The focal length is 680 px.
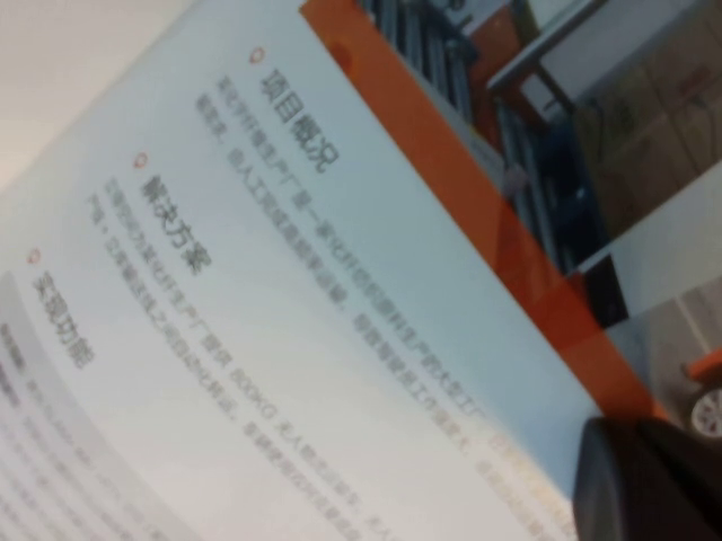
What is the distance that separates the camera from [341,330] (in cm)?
12.6

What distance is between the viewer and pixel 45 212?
136 mm

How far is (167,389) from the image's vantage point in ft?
0.438

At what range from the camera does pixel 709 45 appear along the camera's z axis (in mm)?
110

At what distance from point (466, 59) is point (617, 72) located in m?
0.025

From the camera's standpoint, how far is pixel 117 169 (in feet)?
0.427

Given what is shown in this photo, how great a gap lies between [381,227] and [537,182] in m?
0.028

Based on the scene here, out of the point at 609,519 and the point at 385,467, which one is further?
the point at 385,467

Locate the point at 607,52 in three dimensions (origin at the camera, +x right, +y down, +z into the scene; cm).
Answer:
(4.0, -3.8, 11.2)

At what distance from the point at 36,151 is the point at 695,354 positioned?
129 millimetres

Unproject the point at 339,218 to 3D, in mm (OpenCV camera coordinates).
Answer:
(-4, -12, 122)

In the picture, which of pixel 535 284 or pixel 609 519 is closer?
pixel 609 519

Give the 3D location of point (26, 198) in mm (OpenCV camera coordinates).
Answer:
(-66, -17, 138)

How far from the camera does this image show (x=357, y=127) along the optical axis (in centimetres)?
11.9

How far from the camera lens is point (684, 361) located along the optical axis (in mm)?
118

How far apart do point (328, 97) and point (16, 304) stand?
75mm

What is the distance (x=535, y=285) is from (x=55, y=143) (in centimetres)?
9.6

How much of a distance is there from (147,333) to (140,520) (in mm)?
39

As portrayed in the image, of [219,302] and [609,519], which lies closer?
[609,519]

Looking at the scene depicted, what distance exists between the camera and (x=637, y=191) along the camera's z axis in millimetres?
115

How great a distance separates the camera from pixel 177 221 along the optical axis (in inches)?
5.03
